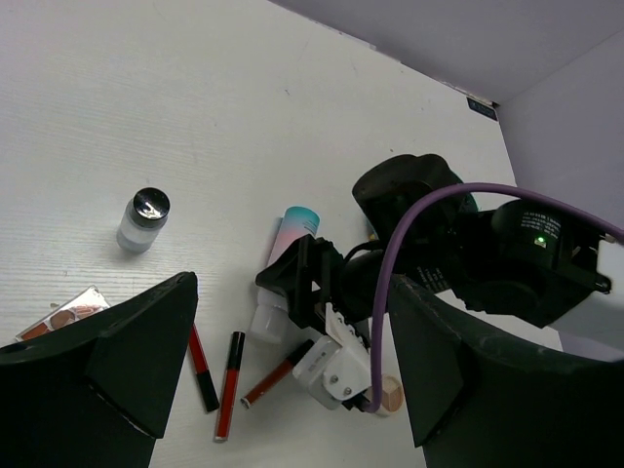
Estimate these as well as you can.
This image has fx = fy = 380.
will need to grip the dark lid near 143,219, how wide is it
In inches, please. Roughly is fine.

Maybe 1 inch.

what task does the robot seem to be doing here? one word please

grasping

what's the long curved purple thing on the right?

a cable on the robot arm

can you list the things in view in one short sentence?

there's a black robot arm with a purple cable, a small clear jar with a dark lid, a pink and blue bottle, some red tubes with black caps, and a card-like item on a white table.

